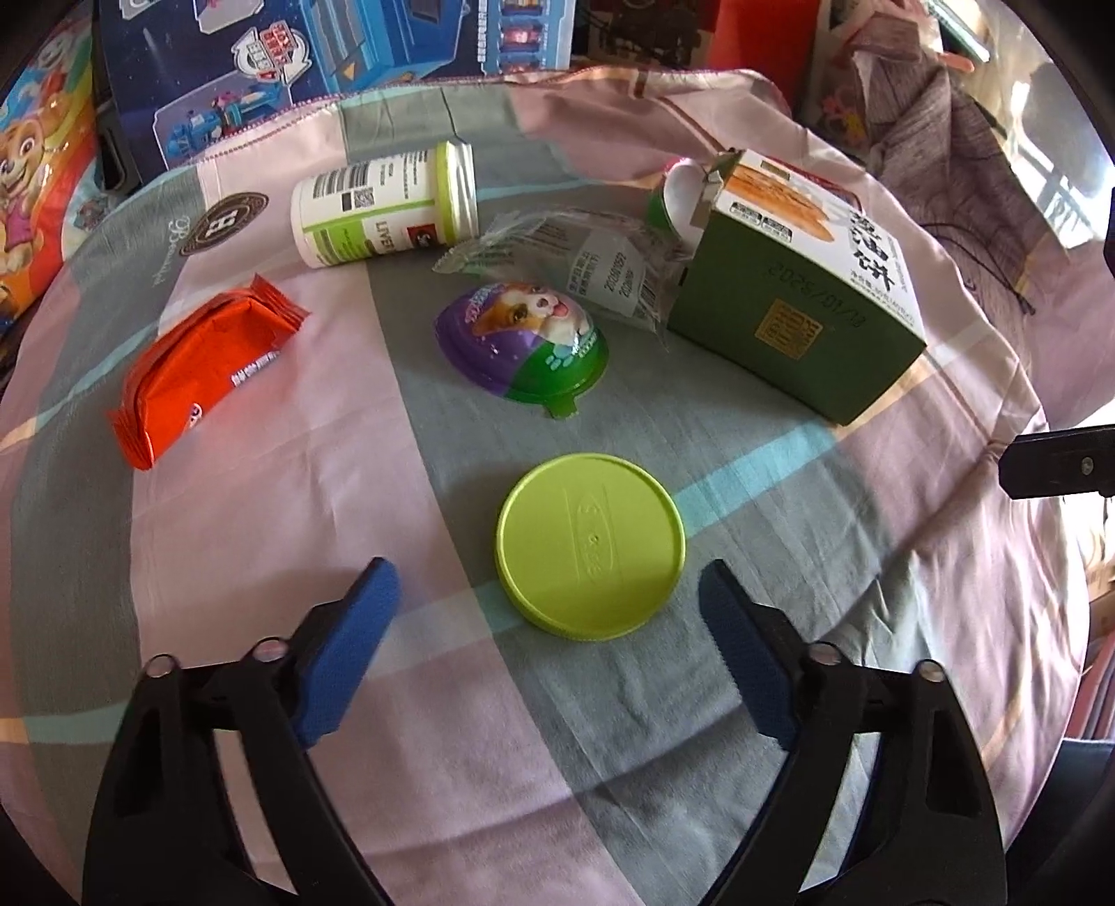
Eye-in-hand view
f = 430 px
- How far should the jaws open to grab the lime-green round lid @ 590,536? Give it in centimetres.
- I'd put it at 5.5 centimetres.
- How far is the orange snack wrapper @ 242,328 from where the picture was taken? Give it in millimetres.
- Somewhere near 130 millimetres.
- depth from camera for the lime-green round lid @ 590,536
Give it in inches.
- Roughly 4.7 inches.
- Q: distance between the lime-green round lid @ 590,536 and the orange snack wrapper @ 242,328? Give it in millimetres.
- Around 149 millimetres.
